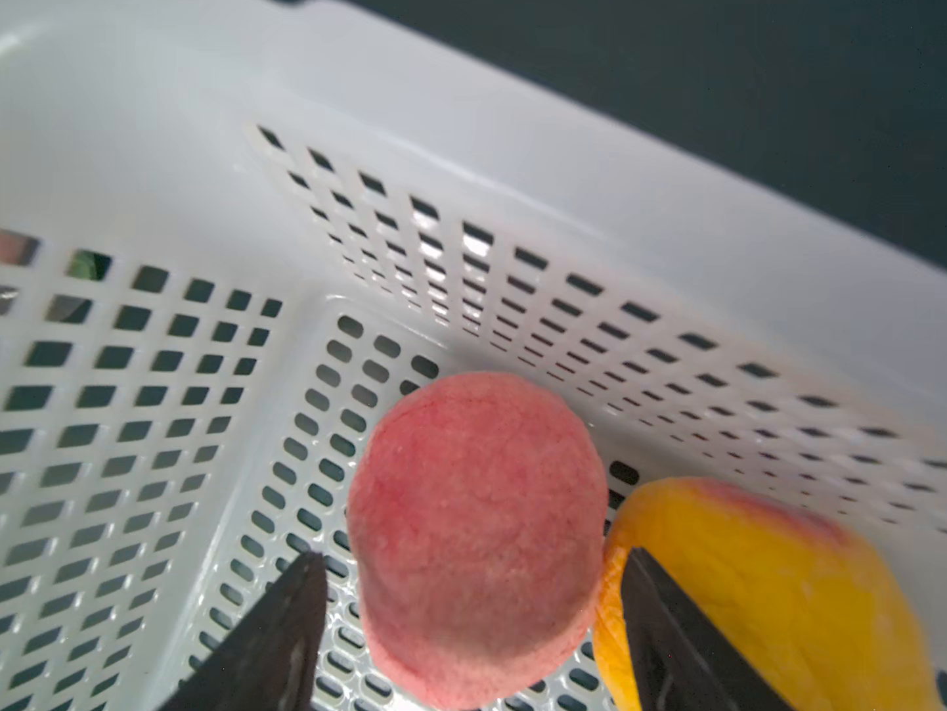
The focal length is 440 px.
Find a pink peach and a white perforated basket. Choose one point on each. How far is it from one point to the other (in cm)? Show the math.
Pink peach: pixel (476, 541), depth ≈ 8.8 cm
White perforated basket: pixel (93, 112), depth ≈ 8.2 cm
Difference across the image ≈ 10.5 cm
Depth difference = 8.8 - 8.2 = 0.6 cm
Straight-line distance = √(difference across the image² + depth difference²) = √(10.5² + 0.6²) = 10.5 cm
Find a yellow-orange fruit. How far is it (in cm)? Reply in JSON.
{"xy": [777, 589], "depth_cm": 8.9}
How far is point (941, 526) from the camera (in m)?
0.092
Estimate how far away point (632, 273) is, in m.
0.061
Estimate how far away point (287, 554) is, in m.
0.166
